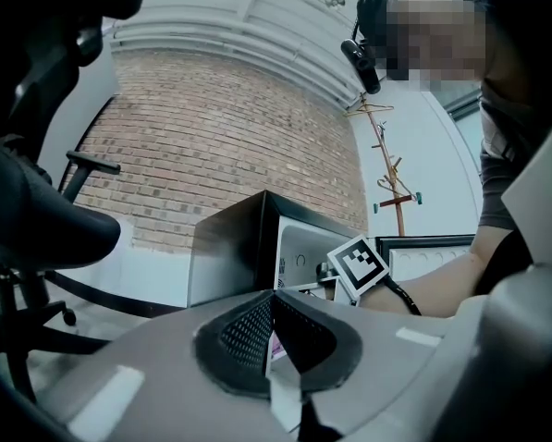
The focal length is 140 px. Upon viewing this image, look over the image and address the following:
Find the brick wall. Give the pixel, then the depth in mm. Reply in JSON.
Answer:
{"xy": [227, 128], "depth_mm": 863}

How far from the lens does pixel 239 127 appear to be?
0.90 m

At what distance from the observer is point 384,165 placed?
4.147 ft

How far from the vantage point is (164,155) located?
2.160 feet

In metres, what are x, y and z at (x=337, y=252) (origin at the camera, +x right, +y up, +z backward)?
(0.080, -0.041, -0.171)

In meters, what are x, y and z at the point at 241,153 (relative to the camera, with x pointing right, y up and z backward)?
(-0.230, 0.462, -0.880)

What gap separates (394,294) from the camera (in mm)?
144

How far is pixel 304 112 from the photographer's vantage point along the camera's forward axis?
1.26 meters

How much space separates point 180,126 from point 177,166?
323 mm

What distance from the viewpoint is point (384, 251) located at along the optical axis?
33.0cm

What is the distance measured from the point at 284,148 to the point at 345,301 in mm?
1125

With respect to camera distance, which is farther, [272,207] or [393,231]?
[393,231]

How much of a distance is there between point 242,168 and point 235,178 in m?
0.09

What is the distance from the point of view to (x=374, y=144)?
1378mm

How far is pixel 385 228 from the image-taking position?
120.6 centimetres

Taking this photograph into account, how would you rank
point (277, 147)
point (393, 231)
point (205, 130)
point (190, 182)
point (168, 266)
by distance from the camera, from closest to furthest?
1. point (168, 266)
2. point (190, 182)
3. point (205, 130)
4. point (277, 147)
5. point (393, 231)

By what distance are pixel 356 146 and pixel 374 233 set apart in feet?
3.78
